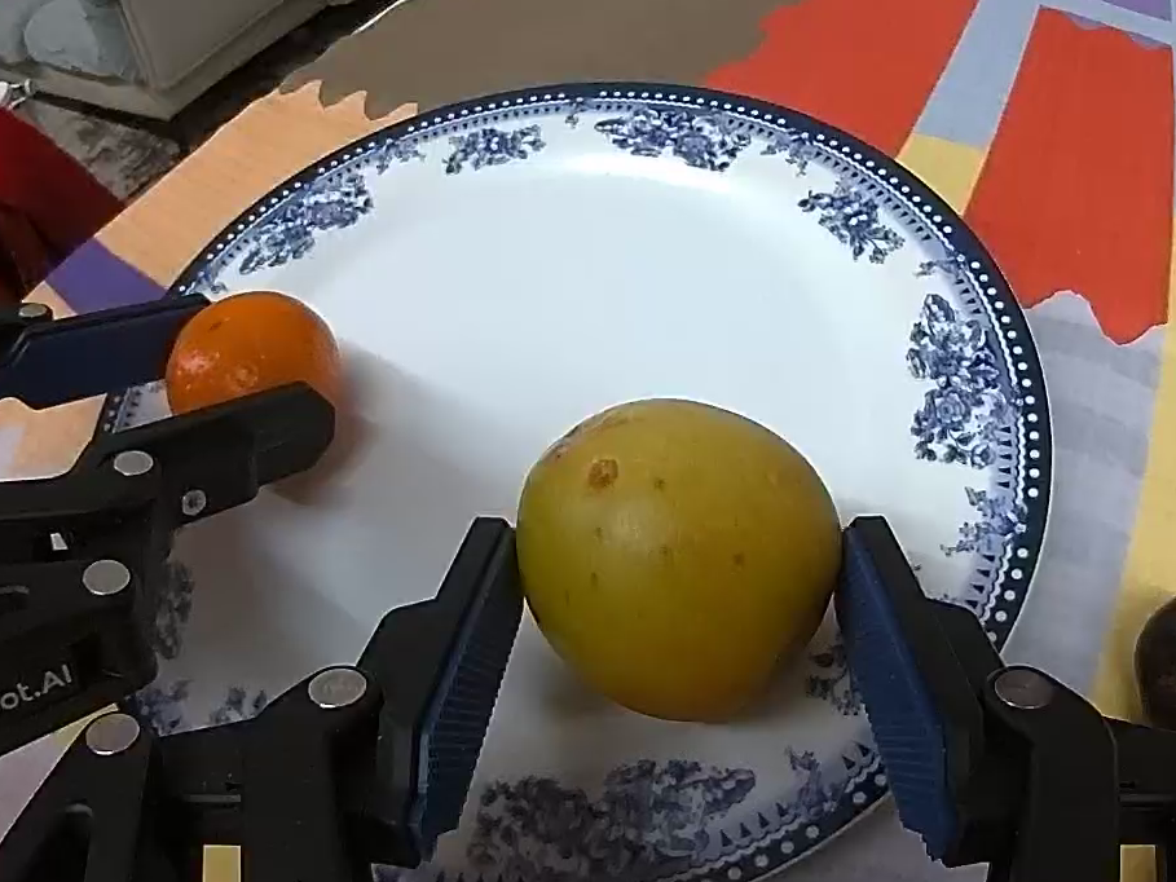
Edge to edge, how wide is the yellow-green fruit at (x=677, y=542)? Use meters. 0.044 meters
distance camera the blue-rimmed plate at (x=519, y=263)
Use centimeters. 20.1 centimeters
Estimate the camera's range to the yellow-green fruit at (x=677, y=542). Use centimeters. 9.7 centimeters
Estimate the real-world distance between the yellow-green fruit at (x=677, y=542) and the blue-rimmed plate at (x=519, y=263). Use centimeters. 11.9 centimeters
